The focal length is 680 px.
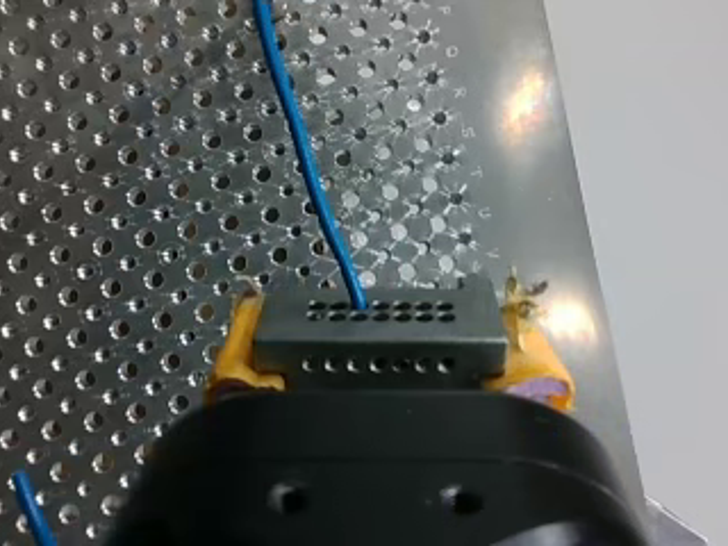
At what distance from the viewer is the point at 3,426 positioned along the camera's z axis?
0.325 m

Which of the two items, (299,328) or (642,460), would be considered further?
(642,460)

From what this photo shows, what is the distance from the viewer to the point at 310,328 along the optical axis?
116 millimetres

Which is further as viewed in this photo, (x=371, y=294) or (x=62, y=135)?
(x=62, y=135)

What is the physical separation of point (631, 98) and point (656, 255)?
0.082 m

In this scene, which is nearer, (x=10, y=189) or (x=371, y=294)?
(x=371, y=294)

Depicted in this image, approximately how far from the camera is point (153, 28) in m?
0.333

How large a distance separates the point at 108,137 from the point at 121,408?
0.427 ft

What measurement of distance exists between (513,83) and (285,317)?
0.258 metres

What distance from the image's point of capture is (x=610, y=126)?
0.351m

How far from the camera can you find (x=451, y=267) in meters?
0.335

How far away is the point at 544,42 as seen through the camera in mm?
341

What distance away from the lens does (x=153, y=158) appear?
331 millimetres

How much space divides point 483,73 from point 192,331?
0.625 ft

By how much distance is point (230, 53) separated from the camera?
0.336 metres

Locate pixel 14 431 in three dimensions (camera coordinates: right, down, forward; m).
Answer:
(-0.165, 0.075, 0.327)

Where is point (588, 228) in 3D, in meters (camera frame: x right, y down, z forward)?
(0.112, -0.022, 0.337)

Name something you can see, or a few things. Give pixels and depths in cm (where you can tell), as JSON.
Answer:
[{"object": "blue cable", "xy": [301, 149]}, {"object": "black connector", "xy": [376, 335], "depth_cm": 11.3}]
